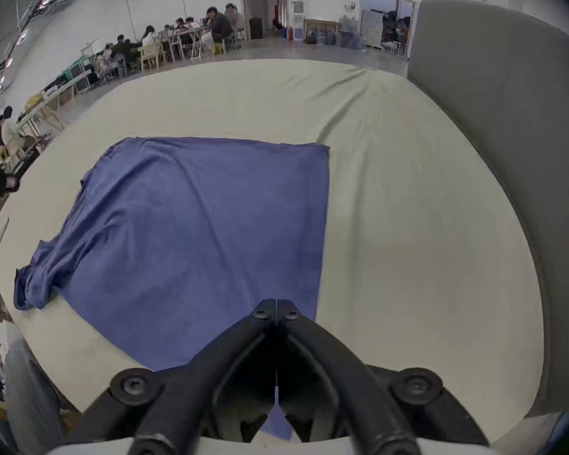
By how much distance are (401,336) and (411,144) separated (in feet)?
1.36

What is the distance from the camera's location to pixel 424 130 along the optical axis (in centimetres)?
44.5

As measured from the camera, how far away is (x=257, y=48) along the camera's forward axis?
353.6 centimetres

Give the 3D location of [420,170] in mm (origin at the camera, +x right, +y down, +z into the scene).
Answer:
(280, -111, 348)

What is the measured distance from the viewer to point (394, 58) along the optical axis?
12.375 feet

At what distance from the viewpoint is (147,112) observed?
52.6 cm

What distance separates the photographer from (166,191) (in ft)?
1.00

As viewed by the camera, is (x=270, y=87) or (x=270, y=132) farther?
(x=270, y=87)

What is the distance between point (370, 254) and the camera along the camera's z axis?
25.3 cm

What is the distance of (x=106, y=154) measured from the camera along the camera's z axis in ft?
1.22

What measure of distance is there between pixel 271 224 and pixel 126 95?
3.869 ft

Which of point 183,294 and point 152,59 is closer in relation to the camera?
point 183,294

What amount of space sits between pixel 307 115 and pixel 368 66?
12.941ft

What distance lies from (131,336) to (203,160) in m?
0.31

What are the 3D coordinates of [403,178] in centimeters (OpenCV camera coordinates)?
(22.1, -8.6, 33.2)

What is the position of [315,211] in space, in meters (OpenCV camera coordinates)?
(0.045, -0.023, 0.289)

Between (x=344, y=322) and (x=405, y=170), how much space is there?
0.30m

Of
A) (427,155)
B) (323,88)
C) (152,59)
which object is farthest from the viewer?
(152,59)

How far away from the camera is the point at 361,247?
25.9cm

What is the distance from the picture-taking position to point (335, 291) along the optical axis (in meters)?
0.23

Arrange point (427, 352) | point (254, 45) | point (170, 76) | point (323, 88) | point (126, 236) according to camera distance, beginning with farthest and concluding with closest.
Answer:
point (254, 45) > point (170, 76) > point (323, 88) > point (126, 236) > point (427, 352)

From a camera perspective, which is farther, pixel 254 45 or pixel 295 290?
pixel 254 45

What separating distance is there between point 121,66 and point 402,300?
686.1 cm
